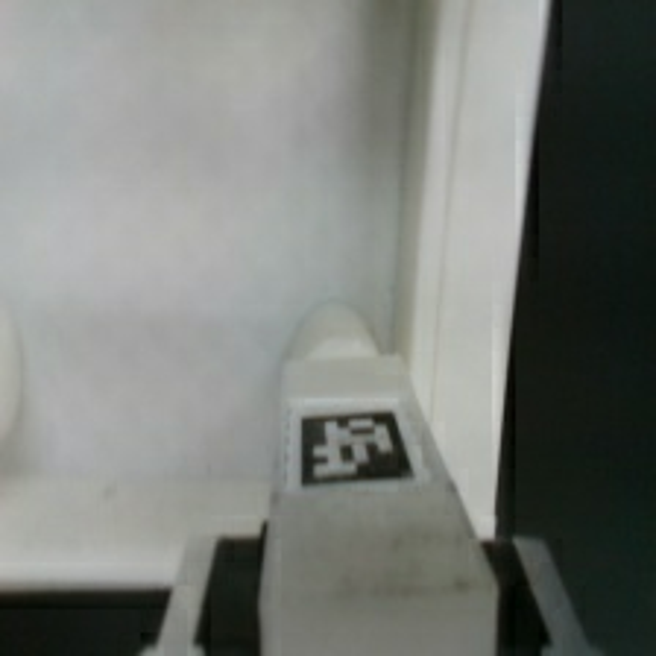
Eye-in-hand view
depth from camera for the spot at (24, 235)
14.1cm
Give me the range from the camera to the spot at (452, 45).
11.7cm
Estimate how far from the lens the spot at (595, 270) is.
15.9cm
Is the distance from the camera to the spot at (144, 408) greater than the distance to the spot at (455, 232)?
yes
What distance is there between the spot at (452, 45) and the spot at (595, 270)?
7.8cm
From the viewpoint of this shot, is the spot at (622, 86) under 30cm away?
yes
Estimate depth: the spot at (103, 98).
13.8cm
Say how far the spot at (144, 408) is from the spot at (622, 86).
16.6cm
